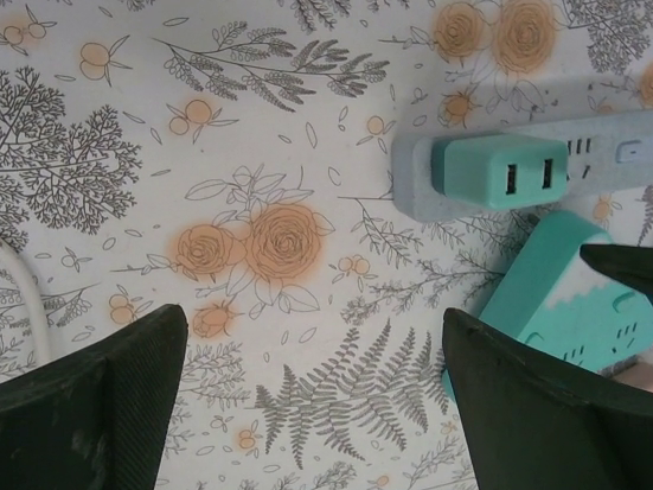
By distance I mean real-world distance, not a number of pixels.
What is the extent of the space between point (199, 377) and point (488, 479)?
18.2cm

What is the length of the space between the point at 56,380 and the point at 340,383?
21.8 cm

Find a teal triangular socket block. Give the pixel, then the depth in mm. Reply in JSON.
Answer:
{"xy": [563, 293], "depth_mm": 259}

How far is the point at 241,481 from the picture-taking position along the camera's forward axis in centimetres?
28.1

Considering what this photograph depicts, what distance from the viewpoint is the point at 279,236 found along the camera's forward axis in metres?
0.245

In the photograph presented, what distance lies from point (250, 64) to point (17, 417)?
0.188 metres

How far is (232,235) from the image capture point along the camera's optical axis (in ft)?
0.777

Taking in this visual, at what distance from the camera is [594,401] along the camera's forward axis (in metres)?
0.073

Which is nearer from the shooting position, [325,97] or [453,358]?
[453,358]

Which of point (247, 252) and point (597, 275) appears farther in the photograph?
point (597, 275)

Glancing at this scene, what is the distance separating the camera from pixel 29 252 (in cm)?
20.8

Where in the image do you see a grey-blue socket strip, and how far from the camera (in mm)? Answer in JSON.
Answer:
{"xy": [615, 148], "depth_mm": 266}

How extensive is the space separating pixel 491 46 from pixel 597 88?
0.264 feet

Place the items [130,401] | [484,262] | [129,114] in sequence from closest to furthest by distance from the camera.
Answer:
[130,401] < [129,114] < [484,262]

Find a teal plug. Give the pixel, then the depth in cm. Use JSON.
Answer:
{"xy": [500, 170], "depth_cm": 19.1}

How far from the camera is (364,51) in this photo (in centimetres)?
23.3

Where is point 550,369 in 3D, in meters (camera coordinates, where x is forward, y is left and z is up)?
(0.092, -0.044, -0.025)

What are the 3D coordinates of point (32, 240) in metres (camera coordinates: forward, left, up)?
(0.207, 0.135, 0.002)

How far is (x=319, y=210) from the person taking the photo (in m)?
0.248

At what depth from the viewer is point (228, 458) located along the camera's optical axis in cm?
27.3
